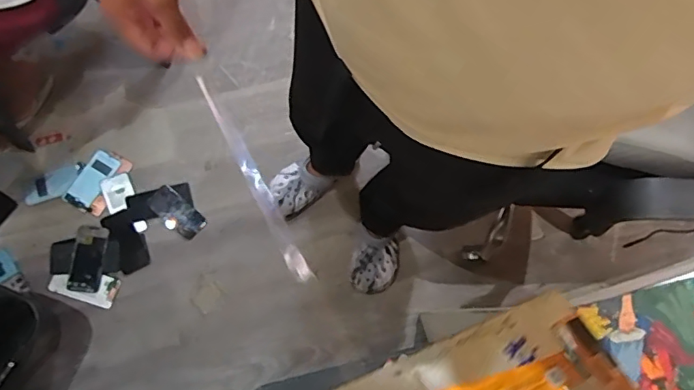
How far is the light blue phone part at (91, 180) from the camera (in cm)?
129.5
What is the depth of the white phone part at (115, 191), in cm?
128.6
